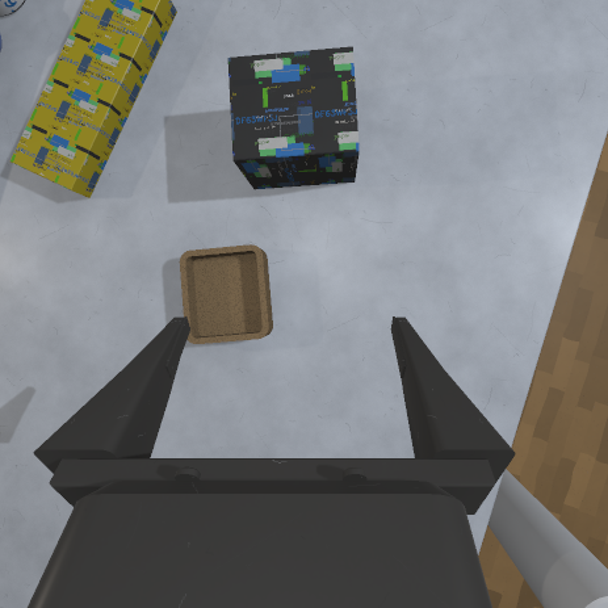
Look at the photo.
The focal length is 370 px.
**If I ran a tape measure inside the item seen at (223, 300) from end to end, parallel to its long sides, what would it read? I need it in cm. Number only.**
8.9

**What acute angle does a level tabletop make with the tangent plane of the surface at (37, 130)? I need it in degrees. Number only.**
0

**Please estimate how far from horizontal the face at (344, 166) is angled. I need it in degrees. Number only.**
90

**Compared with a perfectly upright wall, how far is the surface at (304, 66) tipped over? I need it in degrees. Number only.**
90

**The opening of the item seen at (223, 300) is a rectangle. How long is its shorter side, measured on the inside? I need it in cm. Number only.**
7.9

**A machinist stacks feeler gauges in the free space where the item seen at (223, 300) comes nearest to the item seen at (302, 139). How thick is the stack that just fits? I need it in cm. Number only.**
6.9

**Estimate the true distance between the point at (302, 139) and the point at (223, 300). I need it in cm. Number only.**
19.6

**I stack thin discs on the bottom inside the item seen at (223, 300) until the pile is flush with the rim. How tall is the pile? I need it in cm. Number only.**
2.2

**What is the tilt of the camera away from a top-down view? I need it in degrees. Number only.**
5

